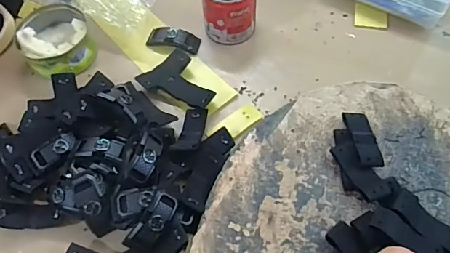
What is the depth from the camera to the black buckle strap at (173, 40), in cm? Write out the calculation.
Opposite edges: (149, 35), (200, 45)
True size parallel to the image plane ≈ 6.3 cm
Size in the image = sqrt((200 - 149)^2 + (45 - 35)^2) = 52 px
Focal length ≈ 410 px
Depth = focal length * true size / size in the image = 410 * 6.3 / 52 = 49.7 cm
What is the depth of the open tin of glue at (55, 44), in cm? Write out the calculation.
Opposite edges: (15, 43), (94, 43)
True size parallel to the image plane ≈ 9.4 cm
Size in the image = 94 - 15 = 79 px
Depth = focal length * true size / size in the image = 410 * 9.4 / 79 = 48.8 cm
